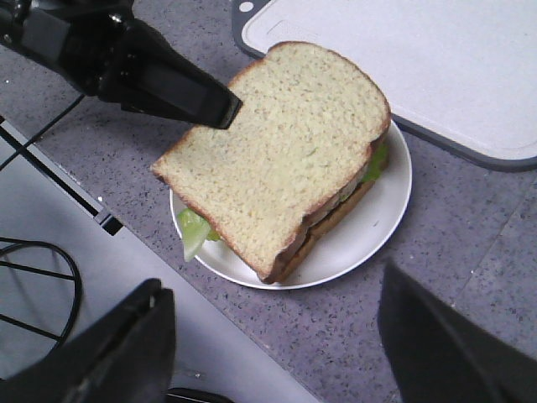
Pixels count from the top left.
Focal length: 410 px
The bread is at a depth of 26 centimeters.
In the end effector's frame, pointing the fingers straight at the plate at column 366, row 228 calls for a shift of 7 centimeters right and 6 centimeters down.
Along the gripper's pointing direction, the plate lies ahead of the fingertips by 17 centimeters.
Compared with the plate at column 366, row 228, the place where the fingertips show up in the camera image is lower.
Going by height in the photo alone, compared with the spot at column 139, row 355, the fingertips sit higher.
